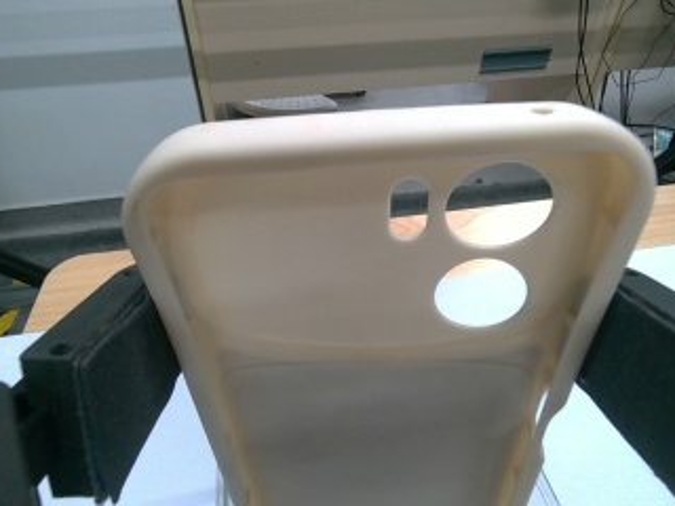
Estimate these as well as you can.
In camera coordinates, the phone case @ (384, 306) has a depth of 8.2cm.
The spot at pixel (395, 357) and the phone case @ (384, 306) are 1.2cm apart.
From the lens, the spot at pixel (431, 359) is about 8.9cm away.
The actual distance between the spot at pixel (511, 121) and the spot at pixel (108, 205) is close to 145.6cm.
